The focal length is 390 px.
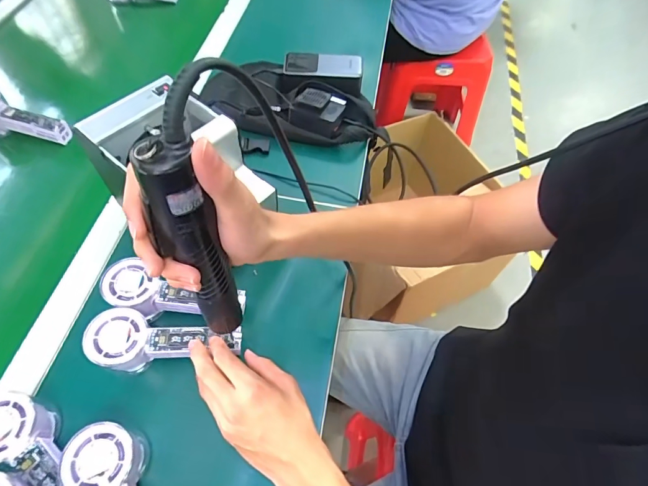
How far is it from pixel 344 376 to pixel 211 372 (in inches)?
12.77

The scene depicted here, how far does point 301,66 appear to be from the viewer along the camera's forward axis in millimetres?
653

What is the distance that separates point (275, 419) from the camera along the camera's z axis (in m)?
0.352

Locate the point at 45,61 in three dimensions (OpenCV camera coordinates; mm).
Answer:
(-1064, -693, 1496)

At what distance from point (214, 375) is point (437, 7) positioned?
1162mm

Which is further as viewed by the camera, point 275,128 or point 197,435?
point 197,435

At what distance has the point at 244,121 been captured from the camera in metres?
0.624

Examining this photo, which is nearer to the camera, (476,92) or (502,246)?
(502,246)

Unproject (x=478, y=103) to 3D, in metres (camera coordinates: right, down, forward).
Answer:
(0.538, -0.487, 1.377)

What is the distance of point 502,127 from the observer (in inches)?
73.81

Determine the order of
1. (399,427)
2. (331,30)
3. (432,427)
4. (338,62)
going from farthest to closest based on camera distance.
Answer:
(331,30)
(338,62)
(399,427)
(432,427)

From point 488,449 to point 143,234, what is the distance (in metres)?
0.334

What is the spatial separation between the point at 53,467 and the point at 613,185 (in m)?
0.491

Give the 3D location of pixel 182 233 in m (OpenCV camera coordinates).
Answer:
(-0.089, -0.006, 0.247)

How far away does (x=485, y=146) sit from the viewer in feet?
5.893

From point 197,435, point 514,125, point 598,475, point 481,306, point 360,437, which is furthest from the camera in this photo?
point 514,125

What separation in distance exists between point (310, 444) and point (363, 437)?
68.1 centimetres

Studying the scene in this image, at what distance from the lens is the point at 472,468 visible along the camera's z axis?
0.375 m

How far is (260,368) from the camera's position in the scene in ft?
1.344

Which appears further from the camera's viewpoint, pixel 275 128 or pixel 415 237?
pixel 415 237

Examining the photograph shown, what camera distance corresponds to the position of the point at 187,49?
1.512 metres

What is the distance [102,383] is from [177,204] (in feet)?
0.933

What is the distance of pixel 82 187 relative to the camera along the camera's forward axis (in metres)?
0.556
